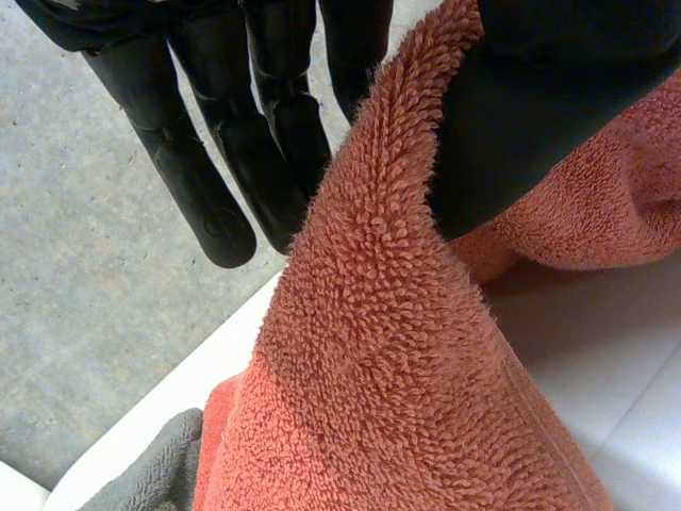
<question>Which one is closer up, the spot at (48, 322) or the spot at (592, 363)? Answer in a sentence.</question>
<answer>When the spot at (48, 322) and the spot at (592, 363) are compared by distance to the camera, the closer is the spot at (592, 363).</answer>
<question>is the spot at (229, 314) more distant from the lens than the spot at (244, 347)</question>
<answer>Yep</answer>
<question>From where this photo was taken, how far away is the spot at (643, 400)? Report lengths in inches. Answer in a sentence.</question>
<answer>Along the camera's viewing axis, the spot at (643, 400) is 6.4 inches out.</answer>
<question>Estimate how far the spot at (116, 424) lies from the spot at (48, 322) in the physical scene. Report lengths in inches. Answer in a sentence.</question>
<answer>Measured in 3D, the distance from the spot at (48, 322) to the spot at (116, 424) is 6.9 inches.</answer>
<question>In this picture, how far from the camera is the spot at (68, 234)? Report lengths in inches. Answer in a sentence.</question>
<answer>The distance from the camera to the spot at (68, 234) is 21.9 inches.</answer>
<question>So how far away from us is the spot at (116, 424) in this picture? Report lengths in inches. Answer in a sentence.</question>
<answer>Looking through the camera, the spot at (116, 424) is about 23.7 inches away.</answer>
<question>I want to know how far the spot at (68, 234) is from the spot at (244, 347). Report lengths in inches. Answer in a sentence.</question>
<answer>The 3D distance between the spot at (68, 234) and the spot at (244, 347) comes to 11.5 inches.</answer>
